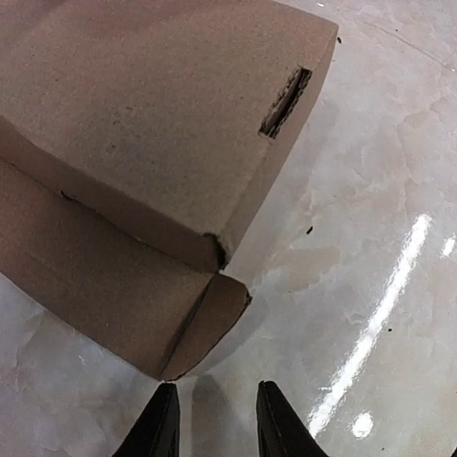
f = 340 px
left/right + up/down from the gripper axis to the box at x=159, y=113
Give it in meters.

left by 0.016, then up by 0.076

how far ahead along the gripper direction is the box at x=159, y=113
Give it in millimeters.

35

